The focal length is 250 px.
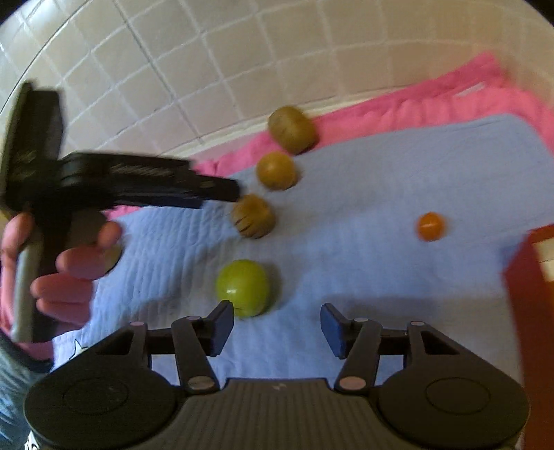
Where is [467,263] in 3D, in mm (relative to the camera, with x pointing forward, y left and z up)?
(182, -167, -17)

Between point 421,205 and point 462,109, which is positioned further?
point 462,109

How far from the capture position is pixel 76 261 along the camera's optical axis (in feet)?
0.459

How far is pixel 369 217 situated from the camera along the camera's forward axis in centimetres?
23.9

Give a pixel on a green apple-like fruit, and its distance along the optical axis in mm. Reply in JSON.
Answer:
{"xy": [243, 287], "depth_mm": 202}

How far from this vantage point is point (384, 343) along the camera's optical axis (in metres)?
0.082

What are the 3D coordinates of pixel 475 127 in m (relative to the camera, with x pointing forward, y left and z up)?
(0.244, -0.264, 0.156)

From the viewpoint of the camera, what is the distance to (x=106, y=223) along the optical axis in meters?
0.160

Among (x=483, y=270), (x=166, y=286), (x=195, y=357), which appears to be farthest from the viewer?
(x=166, y=286)

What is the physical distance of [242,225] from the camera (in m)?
0.253

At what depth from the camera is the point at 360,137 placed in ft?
0.979

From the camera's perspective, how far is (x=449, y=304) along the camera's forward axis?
17.2cm

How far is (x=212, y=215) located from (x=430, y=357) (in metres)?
0.286

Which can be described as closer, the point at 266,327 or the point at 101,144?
the point at 266,327

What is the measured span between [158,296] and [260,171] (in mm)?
185

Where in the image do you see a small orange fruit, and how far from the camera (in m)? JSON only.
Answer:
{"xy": [430, 225], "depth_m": 0.194}

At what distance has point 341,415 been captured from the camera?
4.4cm

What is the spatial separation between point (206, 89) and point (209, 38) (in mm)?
78

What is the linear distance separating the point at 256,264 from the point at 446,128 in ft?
0.974
